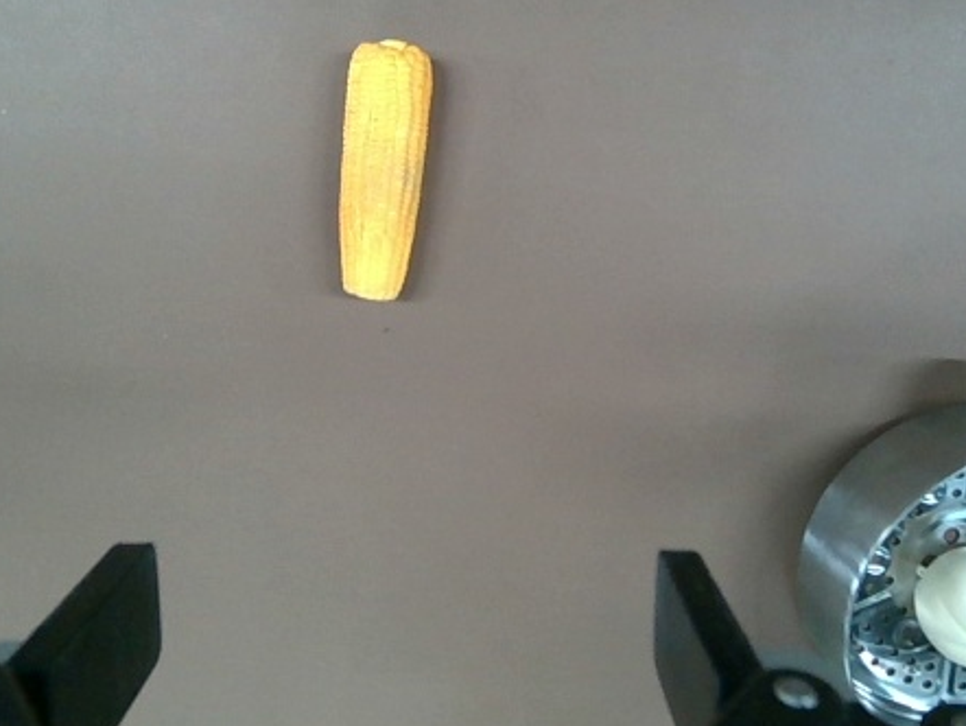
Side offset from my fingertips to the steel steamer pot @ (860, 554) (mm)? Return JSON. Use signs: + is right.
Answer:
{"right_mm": 248}
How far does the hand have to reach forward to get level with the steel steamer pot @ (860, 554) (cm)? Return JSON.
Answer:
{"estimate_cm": 32.5}
